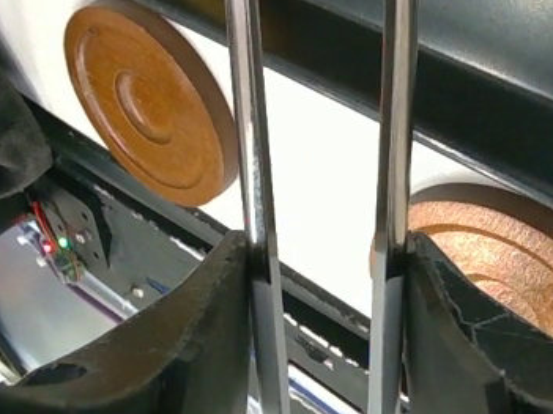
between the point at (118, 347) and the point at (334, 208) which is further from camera The point at (334, 208)
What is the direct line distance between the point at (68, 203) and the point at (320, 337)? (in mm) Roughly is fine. About 207 millimetres
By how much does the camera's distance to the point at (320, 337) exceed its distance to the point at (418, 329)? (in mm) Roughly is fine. About 254 millimetres
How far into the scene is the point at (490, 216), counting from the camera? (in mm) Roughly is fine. About 218 millimetres
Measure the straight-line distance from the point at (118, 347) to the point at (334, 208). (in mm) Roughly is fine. About 210 millimetres
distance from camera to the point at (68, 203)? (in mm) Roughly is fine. About 472 millimetres
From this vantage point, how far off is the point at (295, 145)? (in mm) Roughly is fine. About 283 millimetres
